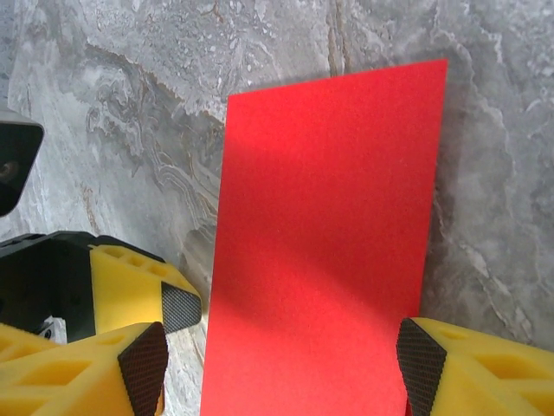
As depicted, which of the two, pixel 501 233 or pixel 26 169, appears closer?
pixel 501 233

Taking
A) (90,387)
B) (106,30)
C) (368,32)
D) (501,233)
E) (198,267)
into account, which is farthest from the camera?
(106,30)

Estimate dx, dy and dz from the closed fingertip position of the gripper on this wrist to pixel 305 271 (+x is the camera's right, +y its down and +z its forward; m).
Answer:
(0.009, -0.012, 0.030)

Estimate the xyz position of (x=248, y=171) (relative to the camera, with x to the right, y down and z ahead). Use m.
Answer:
(-0.012, -0.016, 0.143)

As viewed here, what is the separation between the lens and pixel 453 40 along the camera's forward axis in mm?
100

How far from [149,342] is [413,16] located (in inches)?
4.87

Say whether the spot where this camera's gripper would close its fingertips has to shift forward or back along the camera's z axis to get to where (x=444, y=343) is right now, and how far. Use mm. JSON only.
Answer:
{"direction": "back", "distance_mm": 20}

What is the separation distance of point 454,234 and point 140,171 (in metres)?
0.192

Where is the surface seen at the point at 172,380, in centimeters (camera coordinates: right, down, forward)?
(-6.2, 10.2, 19.9)

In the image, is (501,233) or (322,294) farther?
(322,294)

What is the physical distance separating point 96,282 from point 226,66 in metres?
0.126

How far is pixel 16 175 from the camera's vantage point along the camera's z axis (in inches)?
5.52

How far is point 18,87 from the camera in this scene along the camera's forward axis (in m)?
0.435

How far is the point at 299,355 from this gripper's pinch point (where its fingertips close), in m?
0.038

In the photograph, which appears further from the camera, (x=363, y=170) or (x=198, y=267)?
(x=198, y=267)

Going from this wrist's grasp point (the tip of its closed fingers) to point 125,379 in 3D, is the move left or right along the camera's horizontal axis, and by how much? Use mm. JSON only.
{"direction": "left", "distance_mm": 34}

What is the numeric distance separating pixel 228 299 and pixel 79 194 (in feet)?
0.709

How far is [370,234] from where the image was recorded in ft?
0.352

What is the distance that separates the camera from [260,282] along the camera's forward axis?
0.138 metres

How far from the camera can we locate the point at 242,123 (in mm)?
146

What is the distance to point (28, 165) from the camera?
0.144m

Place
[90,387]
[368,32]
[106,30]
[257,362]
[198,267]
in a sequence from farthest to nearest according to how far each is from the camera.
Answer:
[106,30] → [198,267] → [257,362] → [368,32] → [90,387]

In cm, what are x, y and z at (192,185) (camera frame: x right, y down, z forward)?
(-4.7, -1.2, 18.5)

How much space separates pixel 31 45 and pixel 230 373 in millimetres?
452

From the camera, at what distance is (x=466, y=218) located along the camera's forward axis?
9.8 cm

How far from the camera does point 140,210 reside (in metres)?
0.223

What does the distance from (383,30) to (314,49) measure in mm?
29
